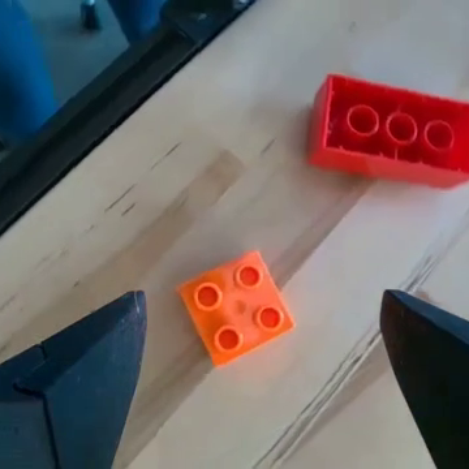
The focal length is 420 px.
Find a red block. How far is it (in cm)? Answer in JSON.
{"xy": [392, 132], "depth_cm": 17.0}
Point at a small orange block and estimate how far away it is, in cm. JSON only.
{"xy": [239, 312], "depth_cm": 14.8}
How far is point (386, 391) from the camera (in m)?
0.17
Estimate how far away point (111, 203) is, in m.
0.17
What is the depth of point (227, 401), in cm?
16.0
